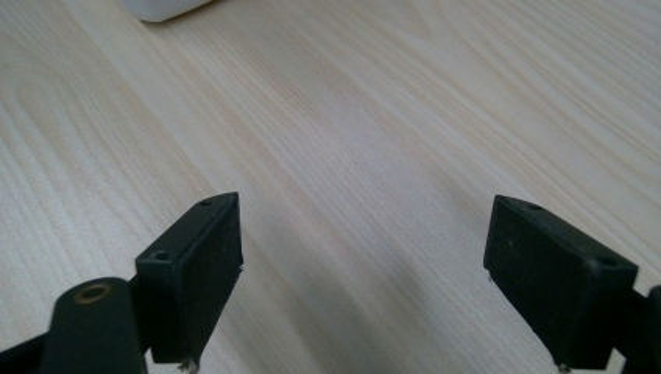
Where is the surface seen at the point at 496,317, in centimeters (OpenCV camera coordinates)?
(6.4, 5.0, 12.9)

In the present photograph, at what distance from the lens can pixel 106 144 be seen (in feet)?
0.463

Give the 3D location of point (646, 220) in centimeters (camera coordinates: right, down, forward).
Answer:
(13.9, 1.5, 14.9)

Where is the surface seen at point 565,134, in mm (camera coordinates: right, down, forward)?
(113, -25, 161)

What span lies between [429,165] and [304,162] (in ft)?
0.180

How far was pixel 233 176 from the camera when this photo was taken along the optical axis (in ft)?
0.460

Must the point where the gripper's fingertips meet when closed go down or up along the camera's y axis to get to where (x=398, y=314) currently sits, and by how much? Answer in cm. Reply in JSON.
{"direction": "down", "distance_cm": 4.1}

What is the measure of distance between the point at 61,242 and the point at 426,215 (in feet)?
0.464

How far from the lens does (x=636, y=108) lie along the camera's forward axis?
0.170 meters

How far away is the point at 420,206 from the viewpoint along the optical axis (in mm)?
142

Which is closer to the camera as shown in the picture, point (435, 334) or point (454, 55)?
point (435, 334)

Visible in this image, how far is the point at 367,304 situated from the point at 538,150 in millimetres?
108

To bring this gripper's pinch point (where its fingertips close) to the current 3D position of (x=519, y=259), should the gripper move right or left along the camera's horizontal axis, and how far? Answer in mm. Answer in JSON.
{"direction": "right", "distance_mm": 38}

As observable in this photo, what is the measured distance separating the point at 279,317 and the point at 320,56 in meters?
0.120

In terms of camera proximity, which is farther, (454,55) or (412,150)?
(454,55)

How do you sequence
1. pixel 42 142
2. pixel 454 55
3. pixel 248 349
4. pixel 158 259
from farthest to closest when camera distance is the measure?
pixel 454 55
pixel 42 142
pixel 248 349
pixel 158 259

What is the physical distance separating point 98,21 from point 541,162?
0.725 ft

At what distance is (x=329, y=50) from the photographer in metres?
0.168

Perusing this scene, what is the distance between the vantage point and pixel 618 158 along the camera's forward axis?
0.159 metres

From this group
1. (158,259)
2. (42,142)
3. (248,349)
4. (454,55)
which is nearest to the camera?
(158,259)

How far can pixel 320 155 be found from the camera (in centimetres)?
14.7

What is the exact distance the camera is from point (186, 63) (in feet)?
0.520

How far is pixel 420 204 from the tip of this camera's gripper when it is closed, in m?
0.042

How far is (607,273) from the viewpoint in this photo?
0.206 feet

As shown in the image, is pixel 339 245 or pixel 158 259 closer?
pixel 158 259

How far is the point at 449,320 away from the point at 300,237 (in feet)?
0.212

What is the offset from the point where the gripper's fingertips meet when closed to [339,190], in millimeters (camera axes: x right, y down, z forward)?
(-5, -5, 29)
